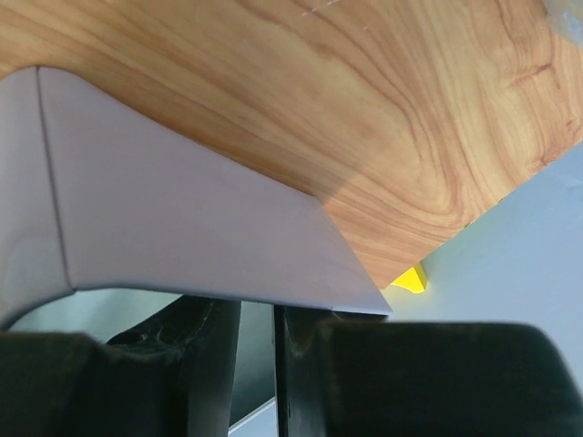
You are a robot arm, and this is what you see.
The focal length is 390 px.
closest between the point at <503, 45> and the point at <279, 294>: The point at <279, 294>.
the point at <365, 284> depth estimate: 125mm.
the point at <532, 107> distance from viewpoint: 175mm.
the point at <532, 107> to the point at <503, 45> dist: 56mm.
estimated depth of the point at <392, 153>: 151mm.
distance from camera to the point at <508, 35>: 129mm.
